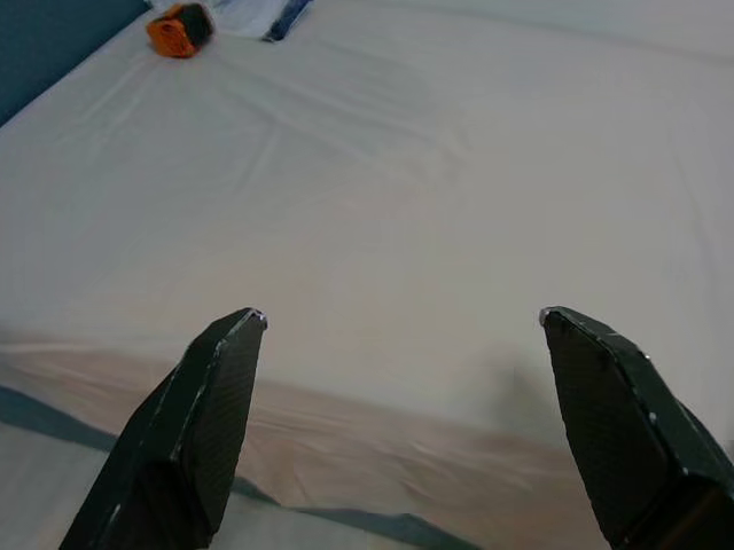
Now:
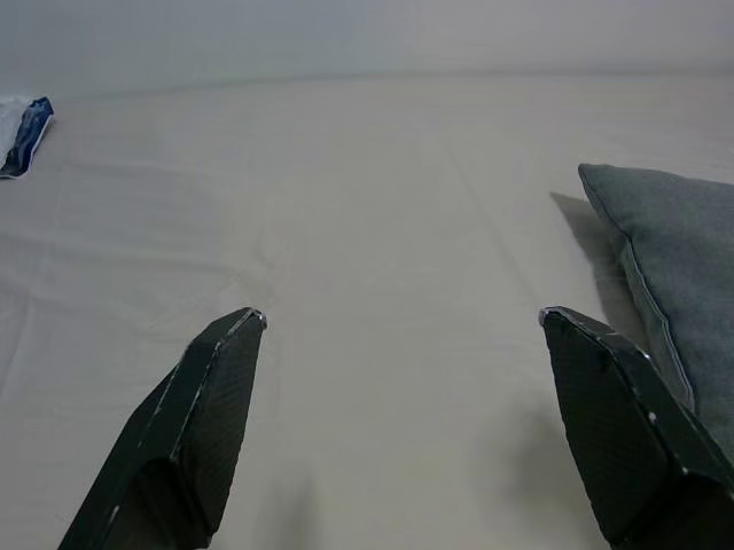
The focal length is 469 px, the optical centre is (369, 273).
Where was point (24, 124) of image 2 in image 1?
[290, 4]
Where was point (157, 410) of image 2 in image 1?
on the gripper
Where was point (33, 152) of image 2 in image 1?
[291, 27]
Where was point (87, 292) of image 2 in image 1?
[321, 128]
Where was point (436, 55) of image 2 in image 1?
[663, 21]
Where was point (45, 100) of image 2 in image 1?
out of view
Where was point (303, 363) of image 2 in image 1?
[478, 216]
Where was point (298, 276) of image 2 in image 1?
[487, 160]
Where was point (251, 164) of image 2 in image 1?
[463, 73]
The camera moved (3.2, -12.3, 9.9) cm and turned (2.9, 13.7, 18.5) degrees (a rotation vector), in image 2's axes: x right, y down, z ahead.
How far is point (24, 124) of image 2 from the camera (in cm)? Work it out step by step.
Match in image 1: (290, 4)
Lens distortion: small
Corrected for the turn = (290, 4) rotated by (-2.9, -13.7, -18.5) degrees = (87, 71)
Disparity in x = 87 − 24 = 63 px
Pixels from centre = 87 − 369 = -282 px
Depth = (focal length × move right − pixels from centre × move ahead) / disparity = (469 × 3.2 − (-282) × 9.9) / 63 = (1500.8 − (-2791.8)) / 63 = 4292.6 / 63 = 68.1 cm
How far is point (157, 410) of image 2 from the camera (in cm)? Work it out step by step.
Match in image 1: it moves with the camera, so can't triangulate
Estimated depth ≈ 7.2 cm
